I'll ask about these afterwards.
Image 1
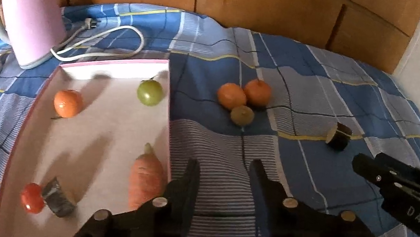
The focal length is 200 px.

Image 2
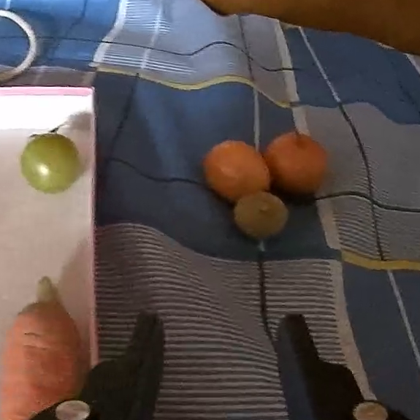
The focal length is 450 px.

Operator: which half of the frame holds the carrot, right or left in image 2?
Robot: left
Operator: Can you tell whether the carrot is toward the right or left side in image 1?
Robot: left
